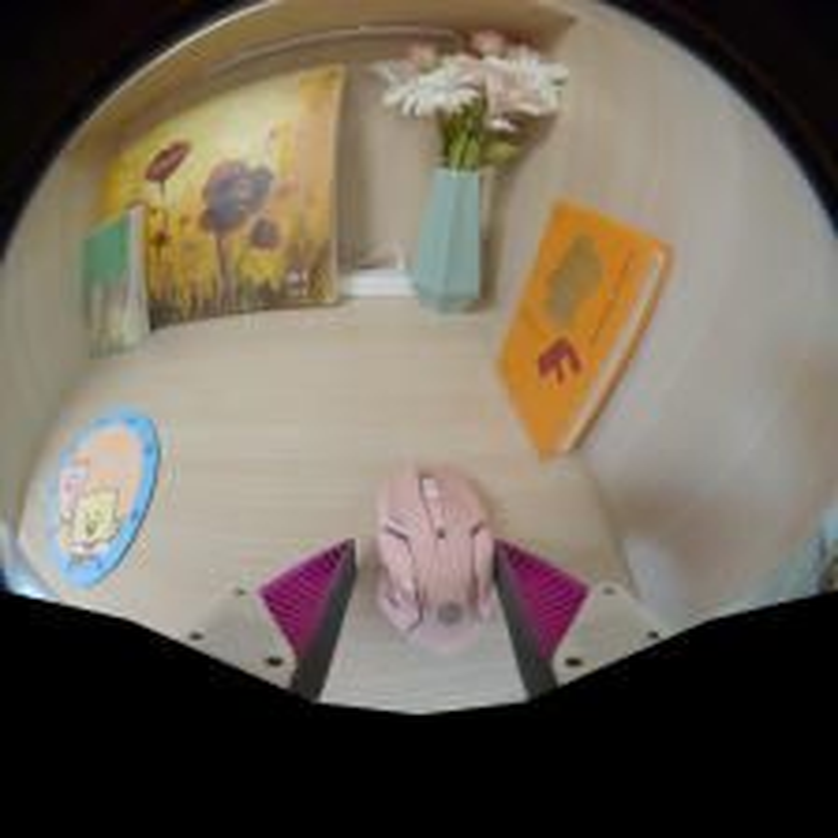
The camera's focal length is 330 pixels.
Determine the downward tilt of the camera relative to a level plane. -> 44°.
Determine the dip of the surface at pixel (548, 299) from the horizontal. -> 83°.
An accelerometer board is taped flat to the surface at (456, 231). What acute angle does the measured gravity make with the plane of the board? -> 8°.
